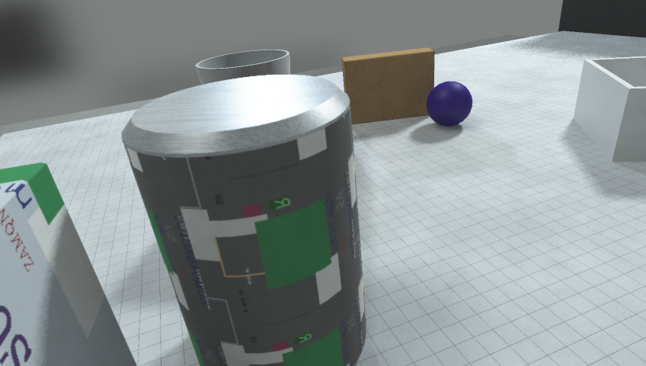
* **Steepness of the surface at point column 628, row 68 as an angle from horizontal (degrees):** 90 deg
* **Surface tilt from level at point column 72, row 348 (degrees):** 90 deg
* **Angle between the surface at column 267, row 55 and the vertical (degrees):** 3 deg
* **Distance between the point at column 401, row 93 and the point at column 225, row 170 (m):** 0.346 m
